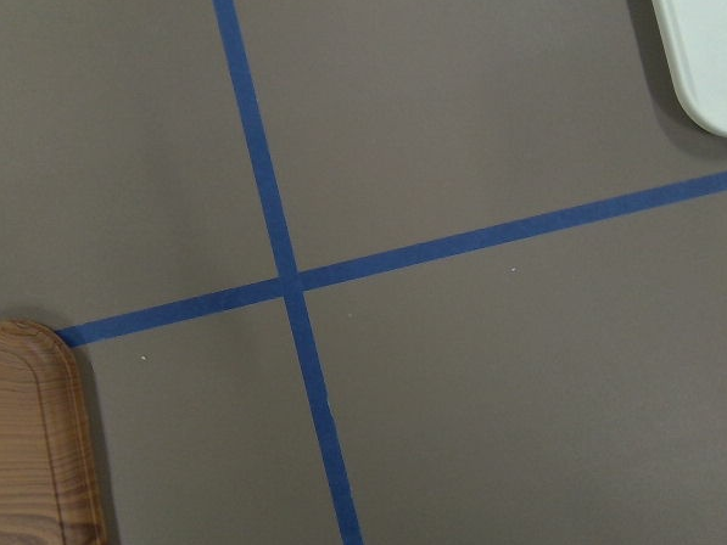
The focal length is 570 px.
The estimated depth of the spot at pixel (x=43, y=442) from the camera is 10.4 in.
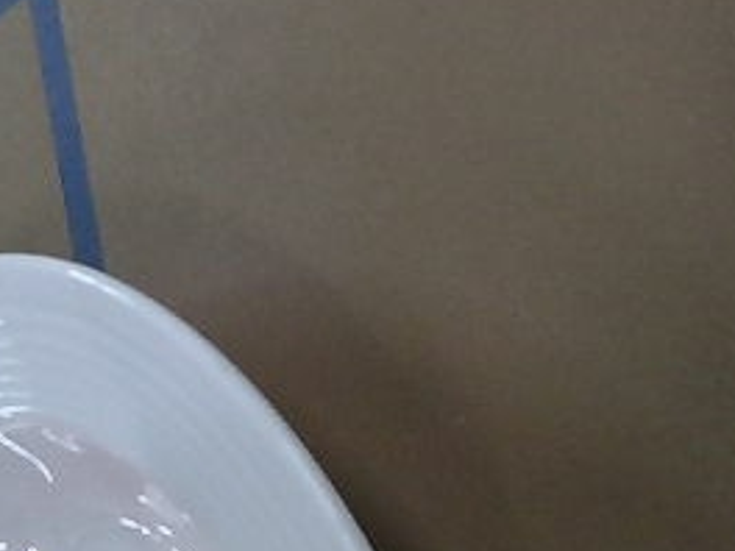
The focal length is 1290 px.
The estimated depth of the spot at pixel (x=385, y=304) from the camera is 8.2 in.
